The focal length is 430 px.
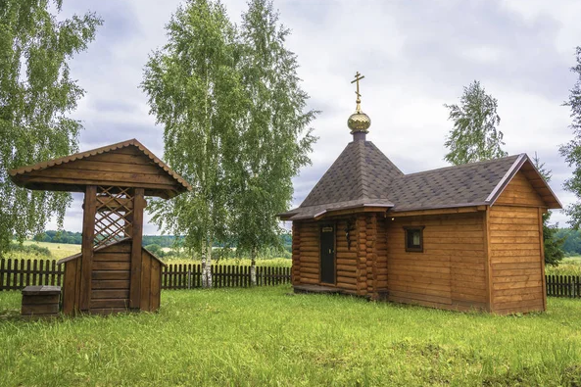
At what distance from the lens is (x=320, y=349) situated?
6667 mm

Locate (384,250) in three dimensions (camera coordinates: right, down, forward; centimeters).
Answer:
(315, 191, 1451)

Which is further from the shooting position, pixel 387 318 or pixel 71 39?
pixel 71 39

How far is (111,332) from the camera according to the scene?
7839mm

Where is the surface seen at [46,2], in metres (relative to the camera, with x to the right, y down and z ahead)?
(-9.64, -7.55, 17.06)

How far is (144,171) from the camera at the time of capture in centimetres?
1059

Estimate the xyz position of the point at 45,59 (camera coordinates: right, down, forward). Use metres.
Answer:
(-9.25, -5.07, 16.30)

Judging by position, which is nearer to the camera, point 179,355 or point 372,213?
point 179,355

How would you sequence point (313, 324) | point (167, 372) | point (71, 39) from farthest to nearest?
point (71, 39) > point (313, 324) > point (167, 372)

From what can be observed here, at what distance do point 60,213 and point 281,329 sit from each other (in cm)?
1253

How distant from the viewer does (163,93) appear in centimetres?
1896

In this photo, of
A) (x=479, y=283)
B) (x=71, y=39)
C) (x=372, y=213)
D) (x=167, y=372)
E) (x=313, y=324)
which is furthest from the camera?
(x=71, y=39)

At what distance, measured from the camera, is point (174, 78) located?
59.7 ft

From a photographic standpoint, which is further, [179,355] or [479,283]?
[479,283]

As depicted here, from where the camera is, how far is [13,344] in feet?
22.6

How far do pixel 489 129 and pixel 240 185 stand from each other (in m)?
17.1

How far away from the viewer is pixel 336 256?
1543 cm

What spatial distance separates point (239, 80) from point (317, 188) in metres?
6.37

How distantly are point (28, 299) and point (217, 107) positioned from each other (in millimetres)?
12077

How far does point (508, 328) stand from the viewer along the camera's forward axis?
9.09m

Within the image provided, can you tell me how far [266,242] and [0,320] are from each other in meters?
12.1

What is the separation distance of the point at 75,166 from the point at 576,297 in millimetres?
19520

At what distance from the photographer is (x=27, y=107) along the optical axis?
16.2 metres
